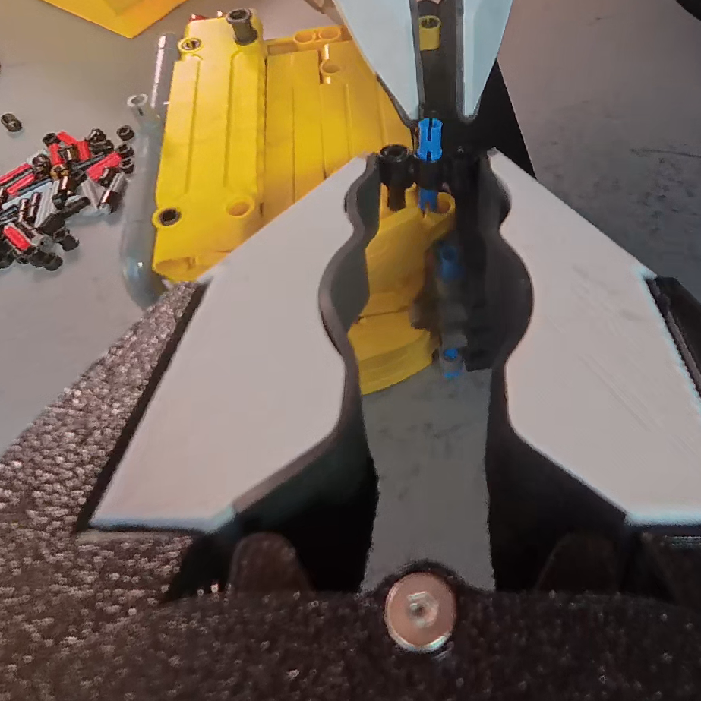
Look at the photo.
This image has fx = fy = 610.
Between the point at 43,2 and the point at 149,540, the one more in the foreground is the point at 149,540.
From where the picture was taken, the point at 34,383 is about 0.258 meters away.
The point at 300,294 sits 0.095 meters from the camera.
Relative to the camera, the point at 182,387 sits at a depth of 0.084 meters.
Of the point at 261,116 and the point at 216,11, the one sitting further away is the point at 216,11.
